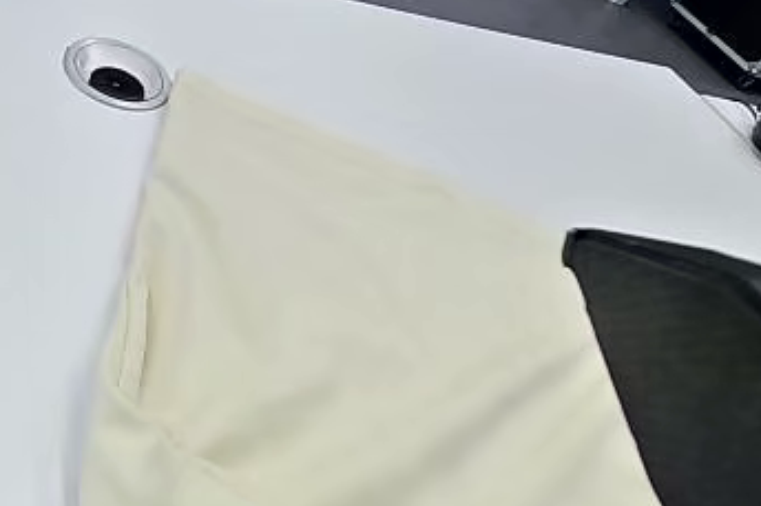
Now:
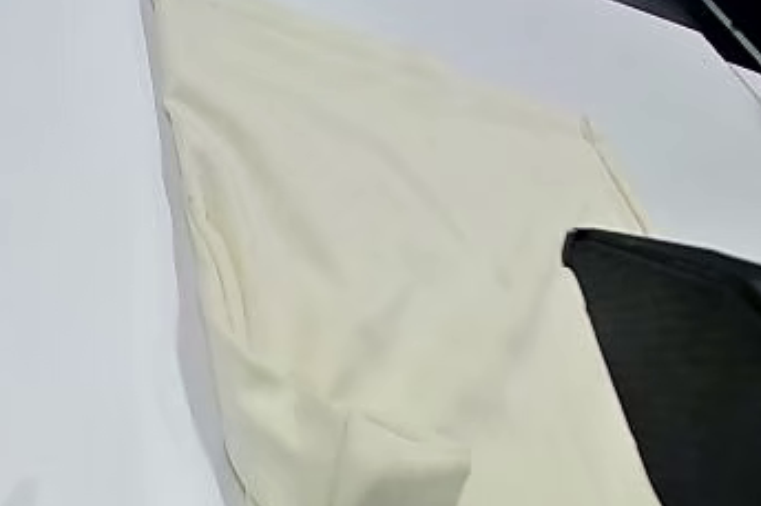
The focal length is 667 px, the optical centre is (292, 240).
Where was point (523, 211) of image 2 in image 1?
[515, 283]
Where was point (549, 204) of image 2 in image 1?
[540, 271]
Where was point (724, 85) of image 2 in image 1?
[698, 119]
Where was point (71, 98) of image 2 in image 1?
[92, 239]
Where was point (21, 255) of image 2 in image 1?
[62, 404]
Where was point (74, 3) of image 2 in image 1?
[85, 144]
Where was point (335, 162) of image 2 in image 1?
[335, 263]
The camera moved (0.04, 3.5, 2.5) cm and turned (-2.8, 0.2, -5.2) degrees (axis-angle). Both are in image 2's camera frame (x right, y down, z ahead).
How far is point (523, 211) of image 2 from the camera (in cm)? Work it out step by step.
Match in image 1: (515, 283)
Lens distortion: small
Without the rotation = (515, 283) rotated by (2.8, -0.2, 5.2) degrees = (509, 270)
Disparity in y = 270 - 211 = 59 px
Pixels from centre = 270 - 240 = 30 px
Depth = (focal length × move down - pixels from centre × move ahead) / disparity = (667 × 3.5 - 30 × 2.5) / 59 = (2334.5 - 75) / 59 = 2259.5 / 59 = 38.3 cm
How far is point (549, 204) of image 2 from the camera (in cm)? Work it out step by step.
Match in image 1: (540, 271)
Lens distortion: small
Without the rotation = (540, 271) rotated by (2.8, -0.2, 5.2) degrees = (535, 261)
Disparity in y = 261 - 204 = 57 px
Pixels from centre = 261 - 240 = 21 px
Depth = (focal length × move down - pixels from centre × move ahead) / disparity = (667 × 3.5 - 21 × 2.5) / 57 = (2334.5 - 52.5) / 57 = 2282 / 57 = 40.0 cm
